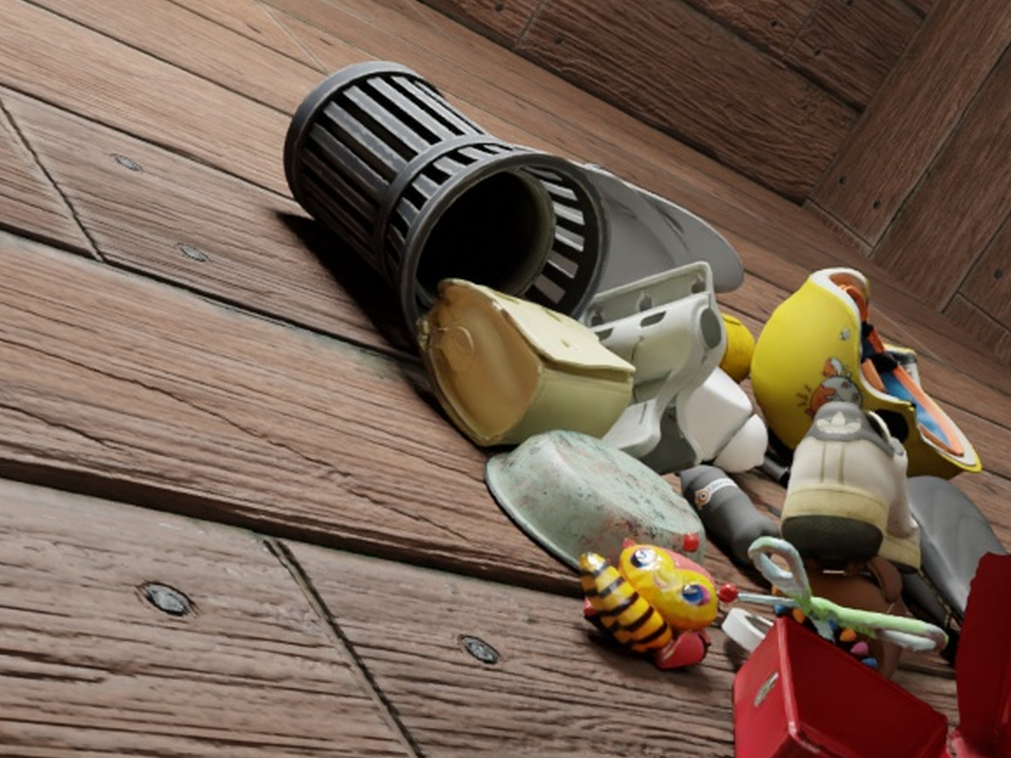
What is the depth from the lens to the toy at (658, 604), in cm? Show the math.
Opposite edges: (577, 564), (709, 642)
True size across the line of sight ≈ 8.4 cm
Size in pixels = √((709 − 577)² + (642 − 564)²) = 153 px
Focal length ≈ 1600 px
Distance from the camera = focal length × true size ÷ size in pixels = 1600 × 8.4 ÷ 153 = 87.8 cm
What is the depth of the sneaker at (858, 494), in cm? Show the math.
Opposite edges: (844, 400), (844, 566)
True size across the line of sight ≈ 11.6 cm
Size in pixels = 566 − 400 = 166 px
Distance from the camera = focal length × true size ÷ size in pixels = 1600 × 11.6 ÷ 166 = 111.8 cm
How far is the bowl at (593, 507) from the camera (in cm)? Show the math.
Opposite edges: (497, 504), (681, 493)
True size across the line of sight ≈ 11.3 cm
Size in pixels = √((681 − 497)² + (504 − 493)²) = 184 px
Distance from the camera = focal length × true size ÷ size in pixels = 1600 × 11.3 ÷ 184 = 98.3 cm
